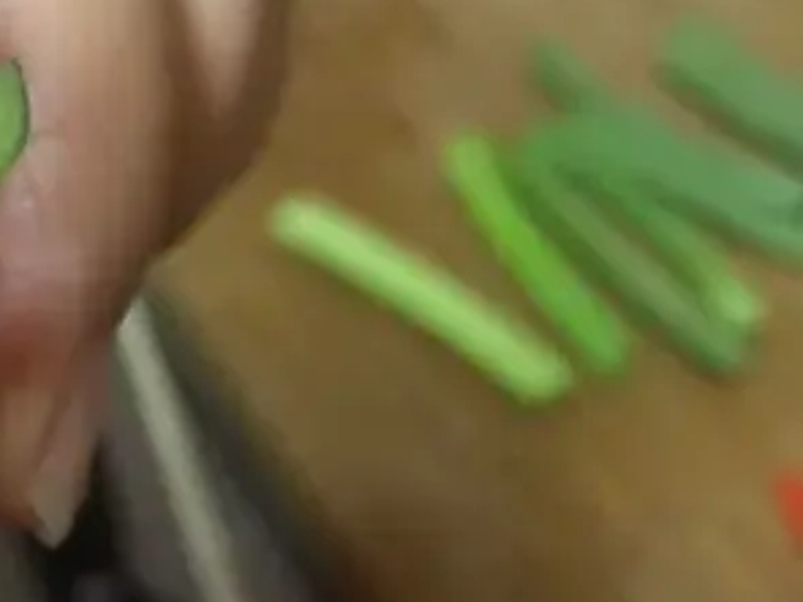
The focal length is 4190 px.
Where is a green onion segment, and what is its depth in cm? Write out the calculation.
Pixel: (423, 298)
Edge pixels: (279, 205), (567, 390)
Apparent size = √((567 − 279)² + (390 − 205)²) = 342 px
Physical size ≈ 4.4 cm
Distance = focal length × physical size / apparent size = 4190 × 4.4 / 342 = 53.9 cm
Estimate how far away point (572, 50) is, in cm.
57.6
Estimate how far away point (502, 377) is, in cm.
52.9
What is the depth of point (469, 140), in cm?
56.3
